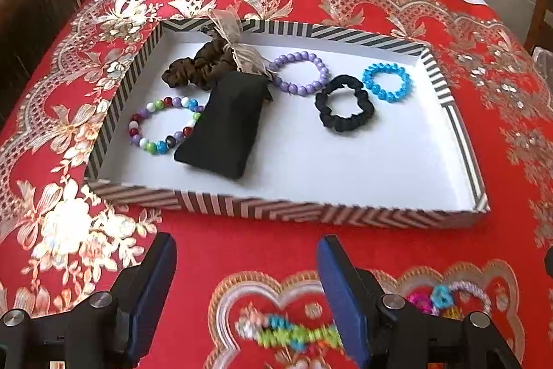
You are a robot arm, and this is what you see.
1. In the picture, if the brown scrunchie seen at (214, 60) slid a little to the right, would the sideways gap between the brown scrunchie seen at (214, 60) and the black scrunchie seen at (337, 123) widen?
no
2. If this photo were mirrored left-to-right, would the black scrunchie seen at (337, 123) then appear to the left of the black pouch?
yes
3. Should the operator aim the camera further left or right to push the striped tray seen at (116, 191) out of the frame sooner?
right
